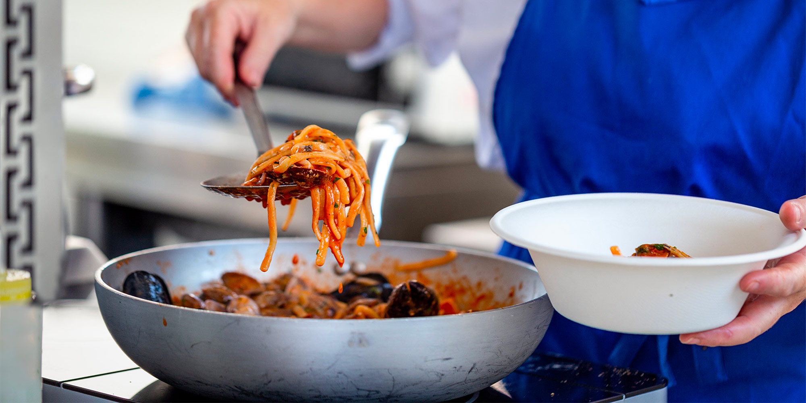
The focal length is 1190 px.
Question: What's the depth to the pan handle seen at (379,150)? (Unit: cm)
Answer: 93.4 cm

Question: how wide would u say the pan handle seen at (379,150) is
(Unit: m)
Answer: 0.032 m

